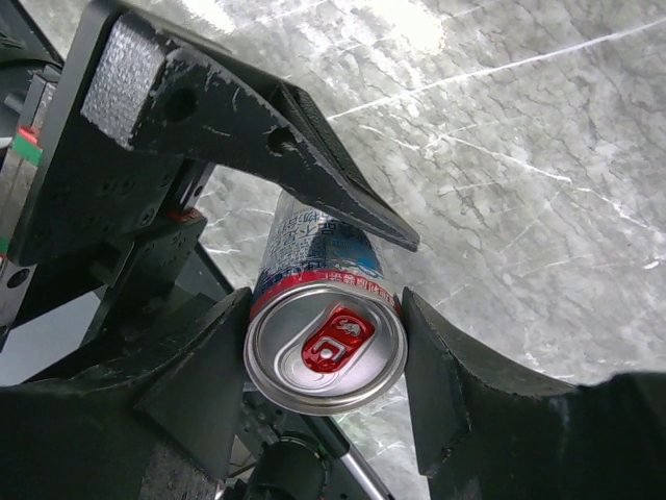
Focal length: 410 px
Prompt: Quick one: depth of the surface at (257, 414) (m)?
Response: Around 0.377 meters.

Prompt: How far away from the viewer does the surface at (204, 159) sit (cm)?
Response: Around 9.8 centimeters.

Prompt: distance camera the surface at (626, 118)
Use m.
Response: Around 0.264 meters.

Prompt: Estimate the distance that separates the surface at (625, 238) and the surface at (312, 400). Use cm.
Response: Around 26.2 centimeters.

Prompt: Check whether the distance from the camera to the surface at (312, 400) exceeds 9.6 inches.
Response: No.

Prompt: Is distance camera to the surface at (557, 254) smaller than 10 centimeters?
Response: No.

